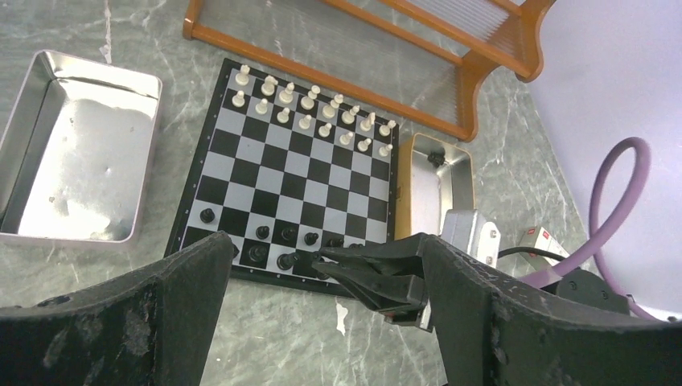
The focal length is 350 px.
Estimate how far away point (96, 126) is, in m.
0.39
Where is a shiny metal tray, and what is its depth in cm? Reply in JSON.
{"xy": [76, 145], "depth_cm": 37.3}
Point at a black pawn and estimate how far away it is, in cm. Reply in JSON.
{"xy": [207, 216], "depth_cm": 38.7}
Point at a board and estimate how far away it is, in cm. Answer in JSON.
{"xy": [277, 178], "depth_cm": 44.5}
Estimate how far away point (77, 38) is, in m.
0.41
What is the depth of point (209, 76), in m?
0.47
